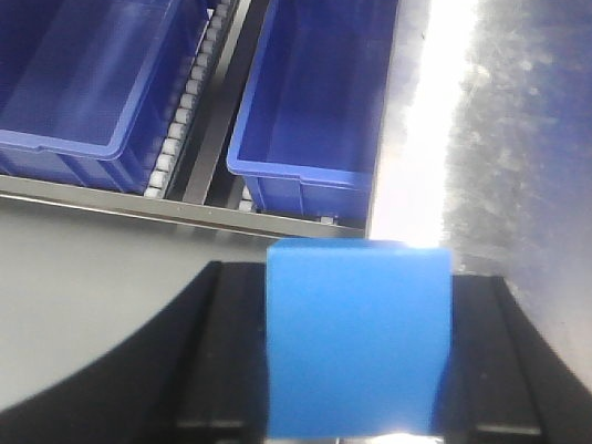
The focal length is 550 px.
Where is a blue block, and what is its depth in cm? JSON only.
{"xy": [357, 321], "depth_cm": 9.7}
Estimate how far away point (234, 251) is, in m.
1.04
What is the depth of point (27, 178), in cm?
89.6
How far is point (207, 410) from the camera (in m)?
0.08
